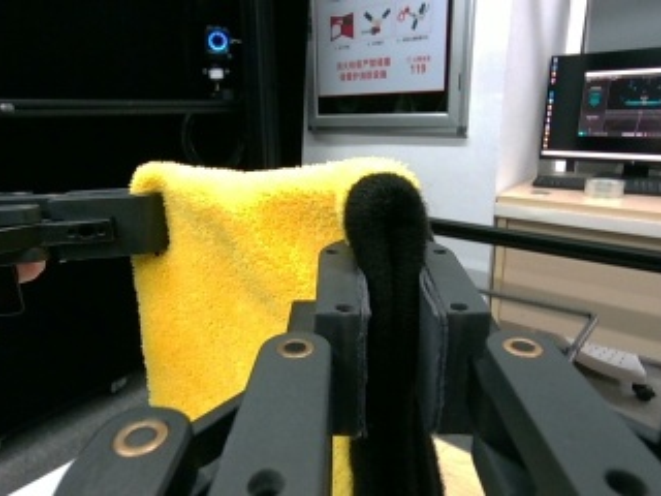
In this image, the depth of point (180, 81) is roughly 1.4m.
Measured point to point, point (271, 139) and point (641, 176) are 1.3m apart.
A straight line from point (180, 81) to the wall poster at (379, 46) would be 0.6m long.
